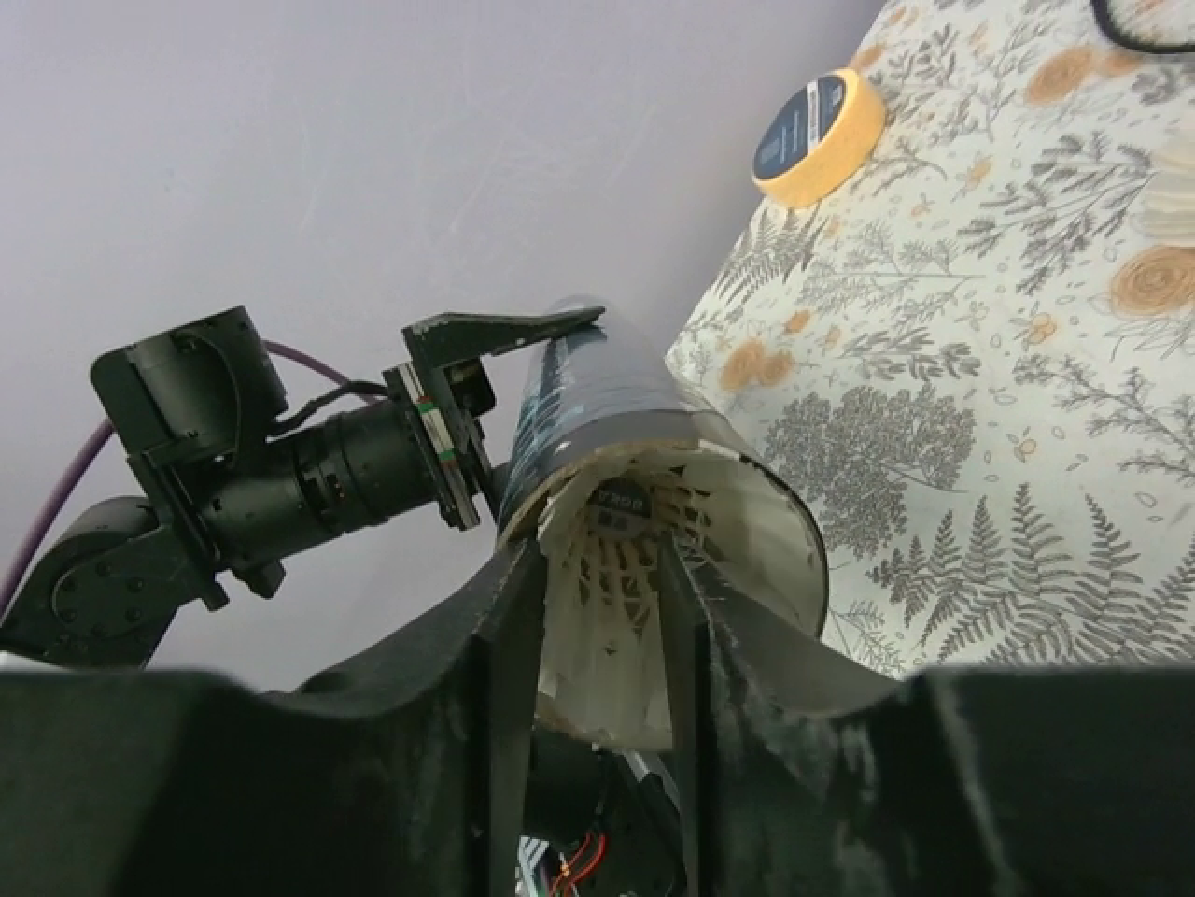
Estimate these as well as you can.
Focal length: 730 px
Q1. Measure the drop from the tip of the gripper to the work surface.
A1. 9.2 inches

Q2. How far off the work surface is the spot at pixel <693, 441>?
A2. 9.3 inches

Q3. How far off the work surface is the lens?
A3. 12.1 inches

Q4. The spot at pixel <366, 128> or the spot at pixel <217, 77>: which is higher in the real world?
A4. the spot at pixel <217, 77>

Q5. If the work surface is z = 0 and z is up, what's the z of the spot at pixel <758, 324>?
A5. 0.0 inches

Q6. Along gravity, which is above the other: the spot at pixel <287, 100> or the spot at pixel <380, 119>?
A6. the spot at pixel <287, 100>

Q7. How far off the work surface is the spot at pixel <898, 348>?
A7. 0.0 inches

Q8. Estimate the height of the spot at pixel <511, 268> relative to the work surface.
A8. 5.9 inches

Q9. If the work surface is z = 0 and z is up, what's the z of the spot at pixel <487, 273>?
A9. 6.5 inches

